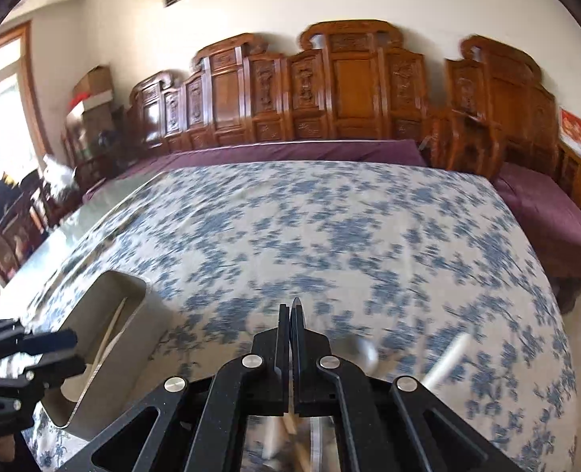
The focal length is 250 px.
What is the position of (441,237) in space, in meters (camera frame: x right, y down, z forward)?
(0.220, -0.001, 0.311)

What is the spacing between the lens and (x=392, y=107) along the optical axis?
0.97 metres

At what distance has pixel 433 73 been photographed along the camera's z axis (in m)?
0.84

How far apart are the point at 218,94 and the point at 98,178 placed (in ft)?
3.64

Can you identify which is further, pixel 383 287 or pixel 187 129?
pixel 187 129

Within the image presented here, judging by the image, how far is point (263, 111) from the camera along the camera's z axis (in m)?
1.20

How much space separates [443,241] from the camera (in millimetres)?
304

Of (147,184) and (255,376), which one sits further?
(147,184)

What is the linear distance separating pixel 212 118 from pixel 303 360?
1527 millimetres

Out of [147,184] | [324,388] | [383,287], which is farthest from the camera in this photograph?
[147,184]

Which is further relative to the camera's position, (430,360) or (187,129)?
(187,129)

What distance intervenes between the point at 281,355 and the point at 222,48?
5.167 ft

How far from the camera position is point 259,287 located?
28.6 centimetres

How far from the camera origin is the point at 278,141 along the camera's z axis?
48.78 inches

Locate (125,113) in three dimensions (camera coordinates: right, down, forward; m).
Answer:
(-1.372, -1.054, 1.533)

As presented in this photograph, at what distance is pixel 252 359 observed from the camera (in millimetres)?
77

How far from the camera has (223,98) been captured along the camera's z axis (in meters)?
1.24

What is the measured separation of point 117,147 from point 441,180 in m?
2.08

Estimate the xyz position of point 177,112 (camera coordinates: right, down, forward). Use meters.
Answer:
(-0.750, -0.844, 1.380)

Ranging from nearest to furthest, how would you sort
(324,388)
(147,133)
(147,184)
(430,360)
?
(324,388), (430,360), (147,184), (147,133)

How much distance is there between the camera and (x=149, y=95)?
1.40m

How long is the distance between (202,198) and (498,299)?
22.25 inches

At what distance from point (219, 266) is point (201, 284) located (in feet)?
0.12
